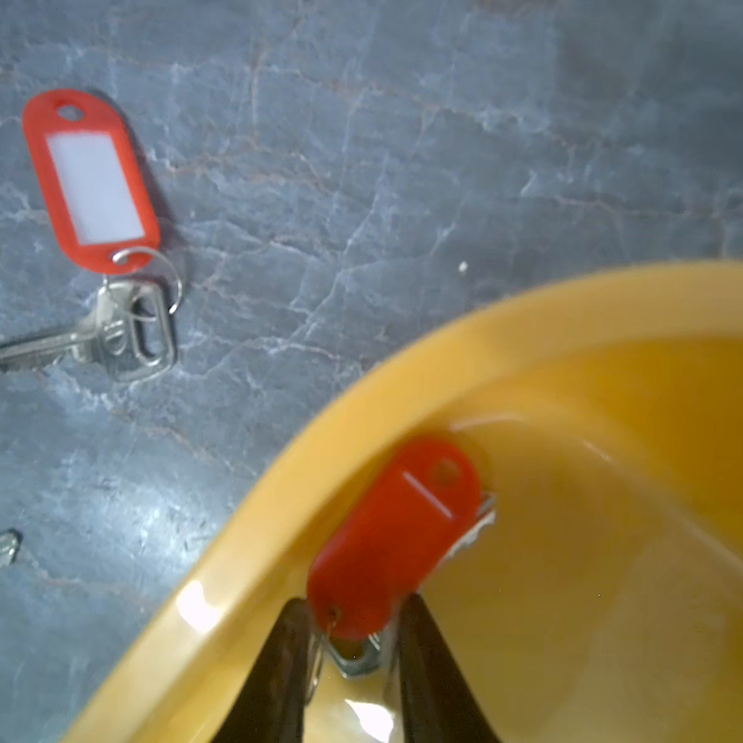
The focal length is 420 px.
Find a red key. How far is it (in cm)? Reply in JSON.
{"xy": [78, 140], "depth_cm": 10.3}
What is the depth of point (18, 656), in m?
0.113
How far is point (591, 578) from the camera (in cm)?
9.6
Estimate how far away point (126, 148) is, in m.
0.107
